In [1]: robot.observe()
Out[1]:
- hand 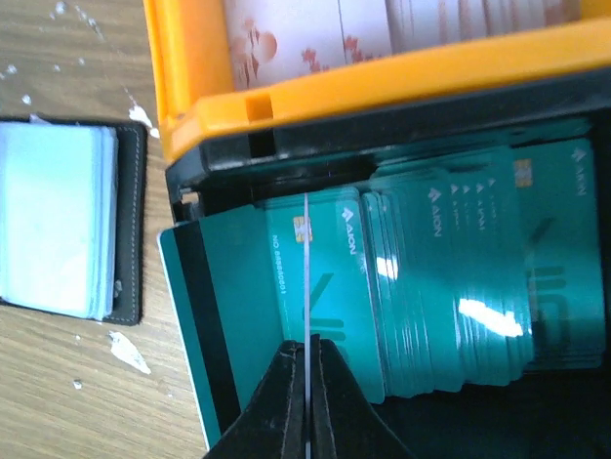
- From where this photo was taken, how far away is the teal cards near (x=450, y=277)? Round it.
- 15 cm.
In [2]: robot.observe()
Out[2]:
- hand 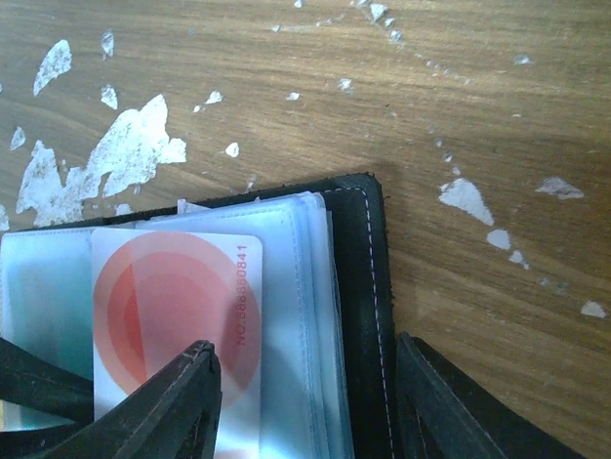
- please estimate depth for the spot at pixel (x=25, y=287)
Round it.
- 13 cm.
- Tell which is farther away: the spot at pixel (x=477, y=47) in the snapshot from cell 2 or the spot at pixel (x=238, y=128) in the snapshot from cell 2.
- The spot at pixel (x=238, y=128) in the snapshot from cell 2.
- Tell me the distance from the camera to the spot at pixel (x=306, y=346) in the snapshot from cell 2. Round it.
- 9 cm.
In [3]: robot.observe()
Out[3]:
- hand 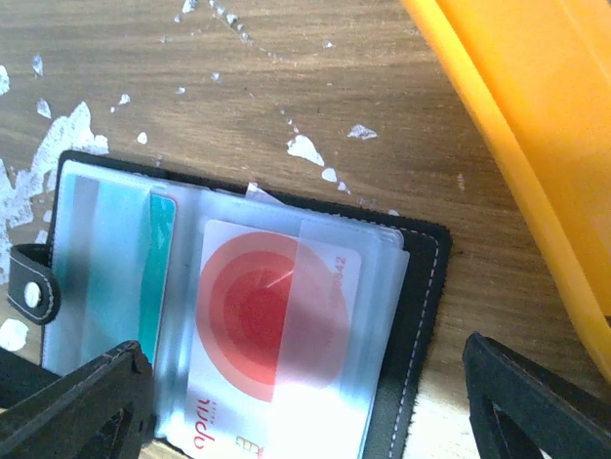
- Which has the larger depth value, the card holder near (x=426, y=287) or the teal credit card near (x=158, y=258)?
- The teal credit card.
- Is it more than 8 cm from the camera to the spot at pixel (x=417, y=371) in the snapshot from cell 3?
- Yes.
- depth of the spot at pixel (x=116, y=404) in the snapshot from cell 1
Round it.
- 21 cm.
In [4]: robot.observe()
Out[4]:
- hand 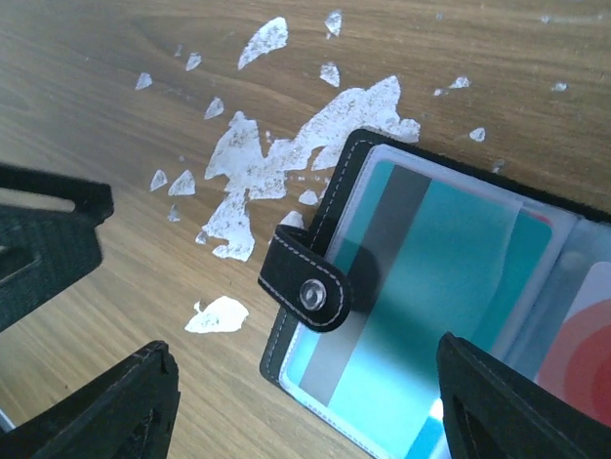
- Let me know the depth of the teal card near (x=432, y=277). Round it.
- 11 cm.
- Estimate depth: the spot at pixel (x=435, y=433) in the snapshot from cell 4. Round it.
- 12 cm.
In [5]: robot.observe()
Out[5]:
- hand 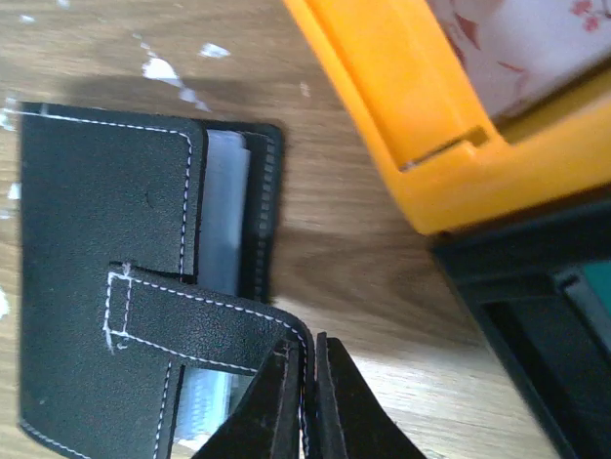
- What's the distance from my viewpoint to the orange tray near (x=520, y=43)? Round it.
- 9 cm.
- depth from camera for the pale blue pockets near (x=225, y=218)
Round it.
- 11 cm.
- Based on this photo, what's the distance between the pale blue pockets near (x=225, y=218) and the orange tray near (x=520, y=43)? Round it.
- 9 cm.
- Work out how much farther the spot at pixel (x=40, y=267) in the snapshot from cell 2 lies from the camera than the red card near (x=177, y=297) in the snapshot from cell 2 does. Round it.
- 2 cm.
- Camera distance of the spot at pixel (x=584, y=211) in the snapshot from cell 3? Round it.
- 7 cm.
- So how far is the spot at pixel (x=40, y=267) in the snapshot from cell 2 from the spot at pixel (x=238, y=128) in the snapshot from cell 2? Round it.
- 8 cm.
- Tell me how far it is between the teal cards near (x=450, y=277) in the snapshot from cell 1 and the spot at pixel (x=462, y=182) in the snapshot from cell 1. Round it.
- 4 cm.
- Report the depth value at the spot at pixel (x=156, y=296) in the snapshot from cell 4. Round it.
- 19 cm.
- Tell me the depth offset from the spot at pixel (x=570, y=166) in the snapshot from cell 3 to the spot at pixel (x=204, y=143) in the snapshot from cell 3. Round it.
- 7 cm.
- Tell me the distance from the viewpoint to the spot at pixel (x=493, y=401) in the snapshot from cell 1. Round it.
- 15 cm.
